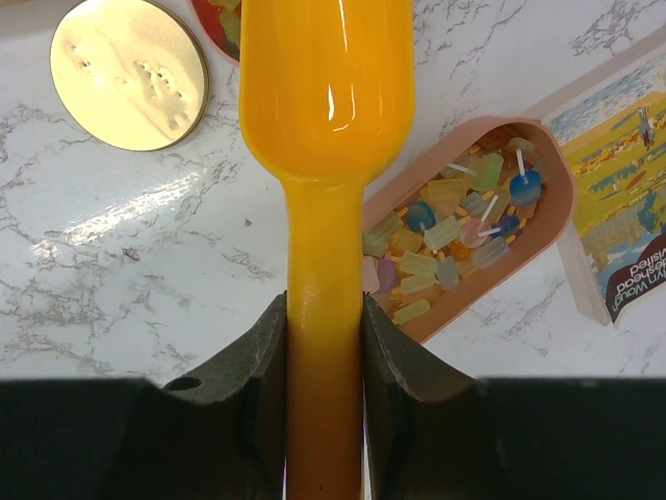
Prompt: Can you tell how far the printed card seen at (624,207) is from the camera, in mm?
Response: 307 mm

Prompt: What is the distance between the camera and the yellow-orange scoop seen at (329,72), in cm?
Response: 12.6 cm

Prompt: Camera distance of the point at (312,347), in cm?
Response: 11.7 cm

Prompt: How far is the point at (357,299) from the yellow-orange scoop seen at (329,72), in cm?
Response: 7.1 cm

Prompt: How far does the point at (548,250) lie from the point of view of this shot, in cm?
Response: 34.0 cm

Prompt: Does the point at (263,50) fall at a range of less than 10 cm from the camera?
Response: No

